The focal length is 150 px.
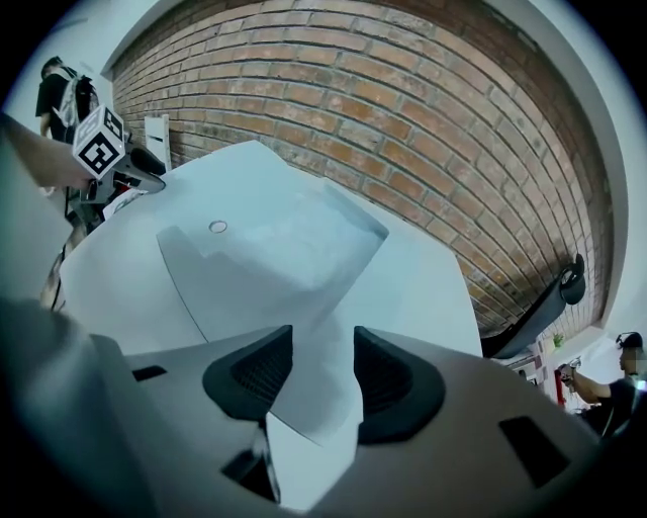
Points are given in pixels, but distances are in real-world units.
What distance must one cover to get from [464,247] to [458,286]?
193mm

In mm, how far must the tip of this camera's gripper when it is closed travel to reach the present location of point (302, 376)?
80

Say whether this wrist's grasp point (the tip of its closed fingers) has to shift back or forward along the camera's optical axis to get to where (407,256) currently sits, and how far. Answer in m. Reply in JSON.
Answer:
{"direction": "forward", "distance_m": 0.220}

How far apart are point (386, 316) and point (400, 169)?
37.0 cm

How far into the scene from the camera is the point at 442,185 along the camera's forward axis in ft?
1.10

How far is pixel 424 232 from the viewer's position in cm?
44.1

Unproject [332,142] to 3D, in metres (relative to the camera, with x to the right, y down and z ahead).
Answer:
(0.022, -0.313, 0.365)

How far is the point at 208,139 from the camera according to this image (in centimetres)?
44.2

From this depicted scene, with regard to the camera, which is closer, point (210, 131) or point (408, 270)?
point (408, 270)

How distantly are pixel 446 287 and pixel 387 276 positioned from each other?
0.18 metres

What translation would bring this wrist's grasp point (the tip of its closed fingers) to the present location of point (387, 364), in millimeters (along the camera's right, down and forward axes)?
(37, -1, -46)

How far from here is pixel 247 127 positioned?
38.9cm

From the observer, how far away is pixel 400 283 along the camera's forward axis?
264 mm

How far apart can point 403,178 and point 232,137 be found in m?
0.60

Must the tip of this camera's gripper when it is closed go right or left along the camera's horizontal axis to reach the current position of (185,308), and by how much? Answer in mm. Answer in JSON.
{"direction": "left", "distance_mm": 157}

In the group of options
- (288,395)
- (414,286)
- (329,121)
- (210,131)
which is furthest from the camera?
(210,131)

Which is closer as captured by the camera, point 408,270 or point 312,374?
point 312,374

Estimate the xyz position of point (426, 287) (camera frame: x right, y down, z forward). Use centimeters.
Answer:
(21.0, 6.6, 27.7)

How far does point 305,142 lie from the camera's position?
38.3 centimetres

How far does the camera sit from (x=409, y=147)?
1.015 feet

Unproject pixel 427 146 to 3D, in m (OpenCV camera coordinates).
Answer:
(0.257, -0.274, 0.291)

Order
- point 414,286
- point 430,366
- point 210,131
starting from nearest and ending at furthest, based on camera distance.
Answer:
point 430,366 < point 414,286 < point 210,131

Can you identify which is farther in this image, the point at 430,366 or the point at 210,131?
the point at 210,131

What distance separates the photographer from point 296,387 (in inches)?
4.92

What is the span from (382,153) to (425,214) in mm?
220

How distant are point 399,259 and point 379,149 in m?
0.29

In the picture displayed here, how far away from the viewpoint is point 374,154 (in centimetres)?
35.2
